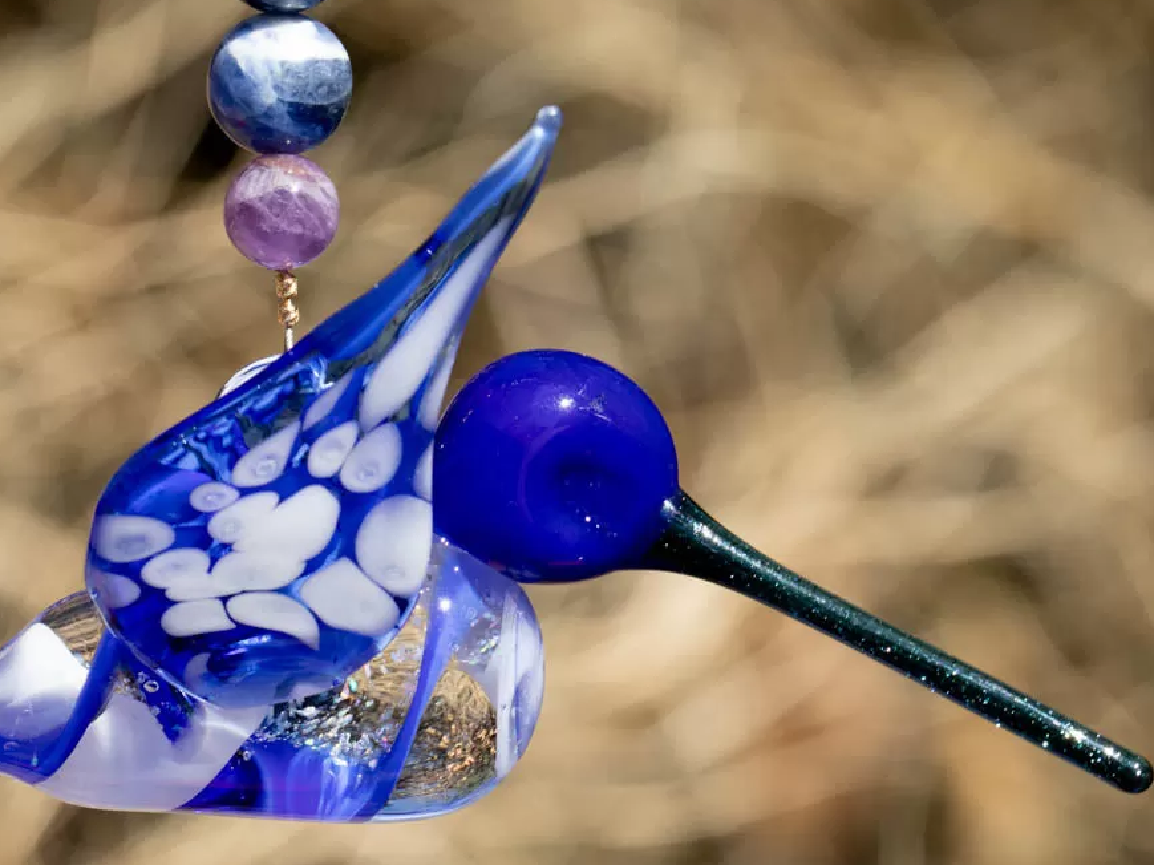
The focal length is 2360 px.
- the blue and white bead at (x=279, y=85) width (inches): 0.4
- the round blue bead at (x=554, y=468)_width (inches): 0.6
